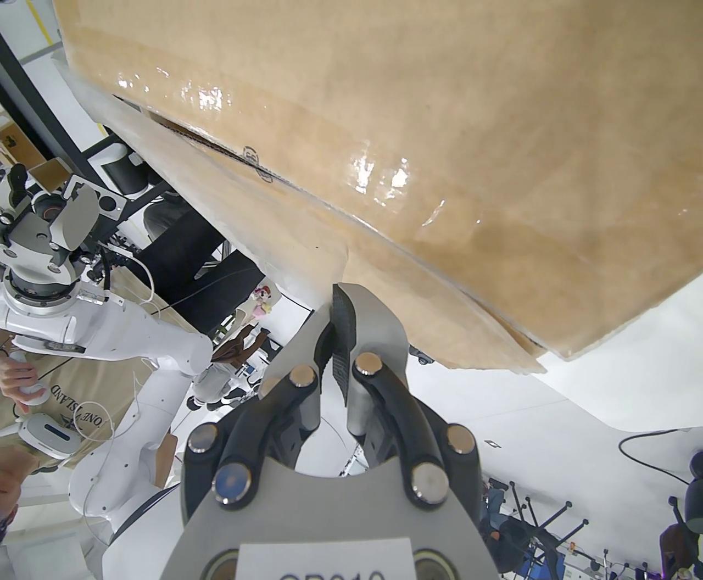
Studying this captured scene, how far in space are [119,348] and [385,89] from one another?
0.549 meters

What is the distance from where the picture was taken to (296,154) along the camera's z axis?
3.97 inches

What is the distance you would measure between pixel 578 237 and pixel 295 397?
89 millimetres

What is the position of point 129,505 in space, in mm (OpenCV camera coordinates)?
(-343, 349, 401)

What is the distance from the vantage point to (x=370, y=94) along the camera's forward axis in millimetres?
74

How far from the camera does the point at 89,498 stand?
387 millimetres

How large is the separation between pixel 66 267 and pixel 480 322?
1.226ft

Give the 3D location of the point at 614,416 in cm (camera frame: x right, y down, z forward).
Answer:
(39.7, 18.3, 35.1)

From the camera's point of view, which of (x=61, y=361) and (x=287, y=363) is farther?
(x=61, y=361)

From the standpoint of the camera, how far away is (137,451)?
1.498 ft

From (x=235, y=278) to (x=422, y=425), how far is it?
0.875 meters

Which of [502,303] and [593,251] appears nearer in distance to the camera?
[593,251]

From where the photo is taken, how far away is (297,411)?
0.076m

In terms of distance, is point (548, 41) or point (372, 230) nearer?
point (548, 41)

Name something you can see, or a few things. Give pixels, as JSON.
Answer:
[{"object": "tape", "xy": [220, 181]}]

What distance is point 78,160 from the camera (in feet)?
1.704

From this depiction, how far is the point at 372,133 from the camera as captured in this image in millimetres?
80

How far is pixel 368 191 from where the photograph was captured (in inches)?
3.68
